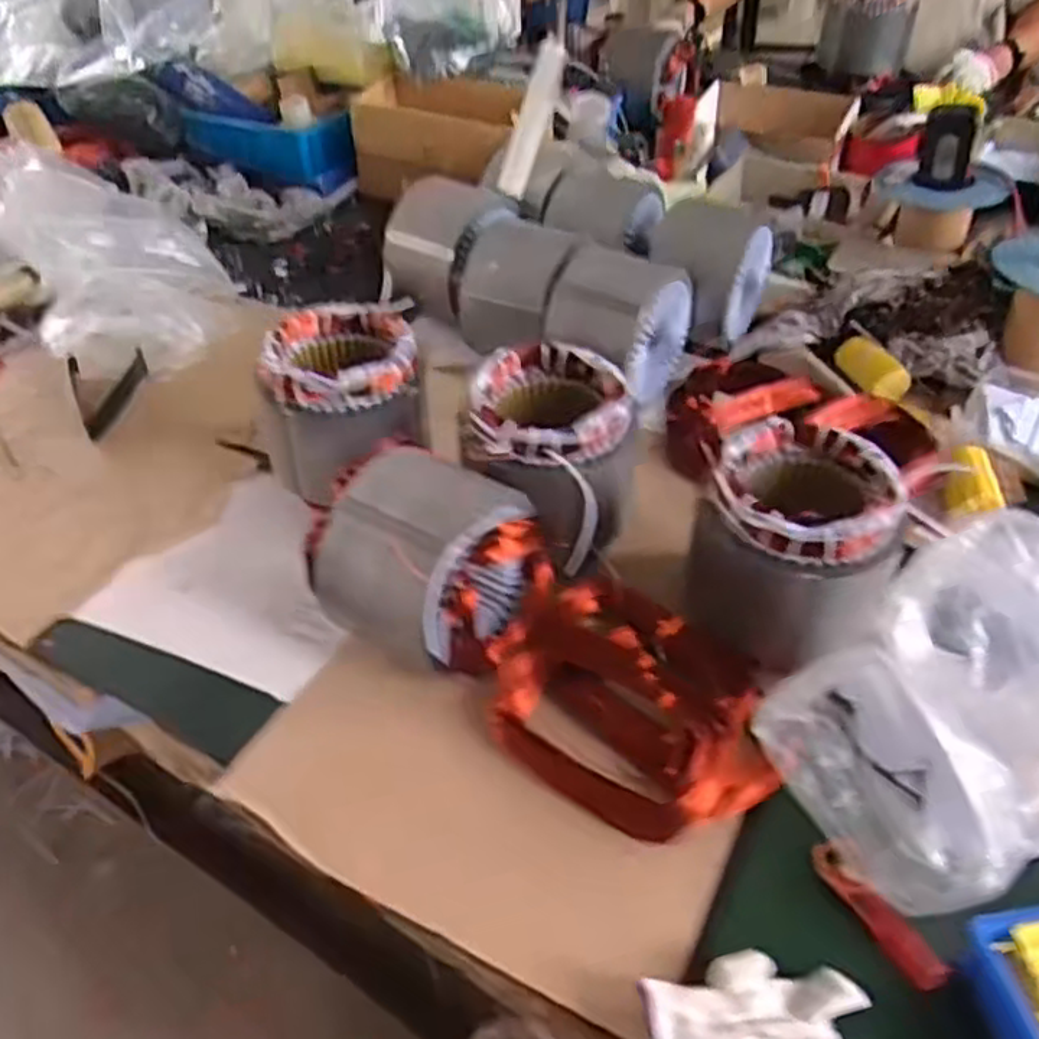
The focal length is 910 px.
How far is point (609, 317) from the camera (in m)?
0.94
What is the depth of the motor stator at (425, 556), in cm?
72.3
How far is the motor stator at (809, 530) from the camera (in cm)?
73.0
